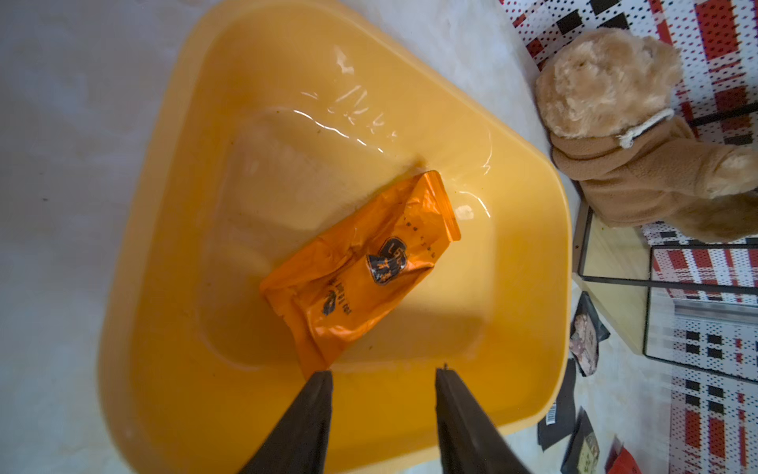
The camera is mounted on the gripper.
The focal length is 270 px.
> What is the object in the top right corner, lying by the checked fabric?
It is a fluffy light-brown stuffed toy wearing a brown hooded top.
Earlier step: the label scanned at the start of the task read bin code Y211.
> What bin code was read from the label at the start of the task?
The bin code was Y211.
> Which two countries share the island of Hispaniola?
Haiti and the Dominican Republic
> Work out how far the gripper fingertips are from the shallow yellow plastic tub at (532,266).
Approximately 177mm.
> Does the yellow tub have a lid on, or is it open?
Open, with no lid
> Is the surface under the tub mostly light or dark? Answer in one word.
Light
